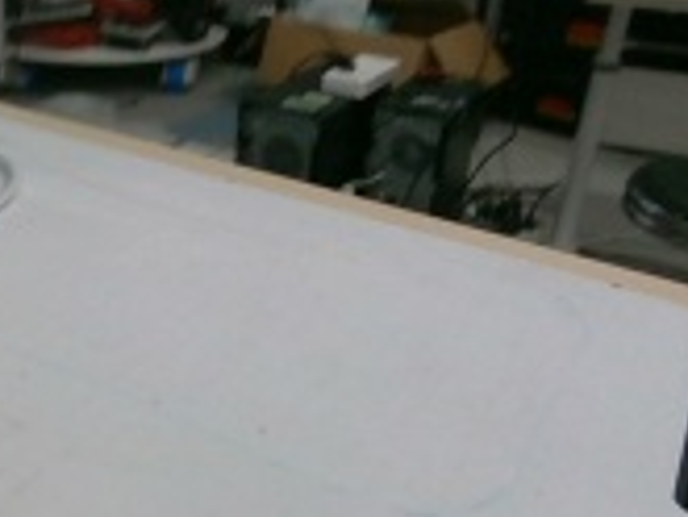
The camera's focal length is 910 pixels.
I'd like the distance from the camera to pixel (648, 52). Report lengths in m.
=> 2.48 m
Distance, pixel (598, 97) to pixel (135, 164), in m?
=> 1.49 m
I want the one farther from the camera, pixel (598, 97) or pixel (256, 385).
=> Pixel (598, 97)
I'd like the distance from the camera to pixel (356, 193). Report lengths in m.
=> 1.92 m
Which of pixel (489, 52) and pixel (210, 22) is the camera farther from?
=> Pixel (210, 22)
Compute the depth of pixel (135, 164) in camera coordinates. Report lengths in m.
=> 0.50 m
